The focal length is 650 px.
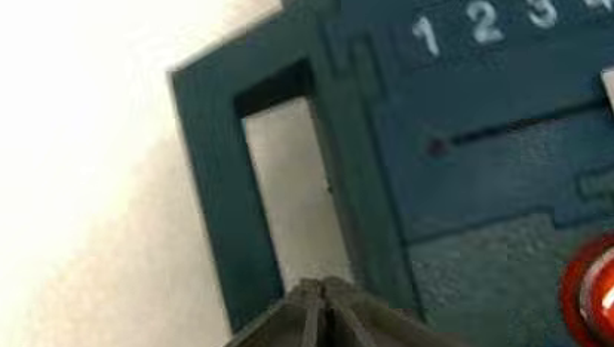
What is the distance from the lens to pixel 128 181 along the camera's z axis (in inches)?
9.74

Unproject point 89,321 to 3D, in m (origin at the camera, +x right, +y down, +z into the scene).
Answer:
(-0.084, 0.057, 0.242)

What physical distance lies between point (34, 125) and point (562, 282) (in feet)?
0.649

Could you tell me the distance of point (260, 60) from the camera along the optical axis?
169 millimetres

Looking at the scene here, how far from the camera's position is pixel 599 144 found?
0.165 metres

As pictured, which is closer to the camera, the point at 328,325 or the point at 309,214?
the point at 328,325

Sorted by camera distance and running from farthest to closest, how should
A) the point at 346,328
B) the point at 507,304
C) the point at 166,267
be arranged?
the point at 166,267 → the point at 507,304 → the point at 346,328

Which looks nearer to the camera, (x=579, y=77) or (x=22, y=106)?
(x=579, y=77)

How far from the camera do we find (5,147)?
0.817 ft

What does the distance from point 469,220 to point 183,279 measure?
0.402ft

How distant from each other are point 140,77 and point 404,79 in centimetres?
12.4

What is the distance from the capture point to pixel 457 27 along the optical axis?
16.9 cm

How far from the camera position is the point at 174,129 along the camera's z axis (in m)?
0.250

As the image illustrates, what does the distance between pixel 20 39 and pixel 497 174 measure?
193 mm

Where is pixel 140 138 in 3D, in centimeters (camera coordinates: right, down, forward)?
(-6.5, -1.4, 24.9)

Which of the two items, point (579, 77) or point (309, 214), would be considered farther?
point (309, 214)

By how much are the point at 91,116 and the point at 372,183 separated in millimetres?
135

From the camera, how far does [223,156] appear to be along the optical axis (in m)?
0.167

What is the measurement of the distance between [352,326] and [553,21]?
0.105 metres

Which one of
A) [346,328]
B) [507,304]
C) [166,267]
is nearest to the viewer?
[346,328]

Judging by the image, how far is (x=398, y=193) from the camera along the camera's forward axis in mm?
165

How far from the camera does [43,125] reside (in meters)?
0.250

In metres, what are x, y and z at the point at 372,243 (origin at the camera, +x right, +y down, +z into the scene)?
(0.017, 0.018, 0.164)
